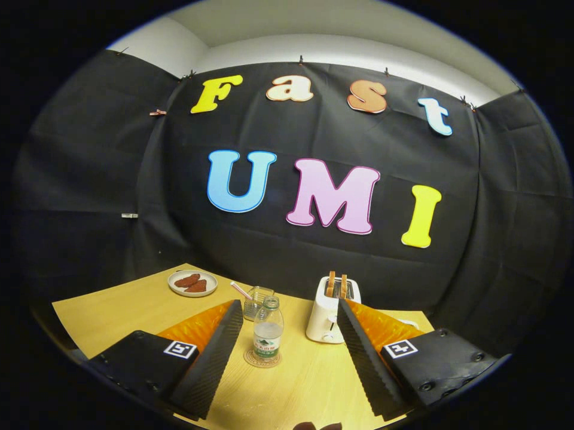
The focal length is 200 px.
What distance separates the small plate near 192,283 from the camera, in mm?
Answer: The camera is 661 mm from the small plate near 192,283.
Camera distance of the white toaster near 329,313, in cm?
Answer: 39.7 cm.
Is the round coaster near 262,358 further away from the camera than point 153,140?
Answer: no
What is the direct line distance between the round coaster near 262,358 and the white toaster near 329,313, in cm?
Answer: The distance is about 20.0 cm.
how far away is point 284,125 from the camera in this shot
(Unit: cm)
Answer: Its depth is about 78.2 cm.
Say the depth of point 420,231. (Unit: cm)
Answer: The depth is 66.8 cm.
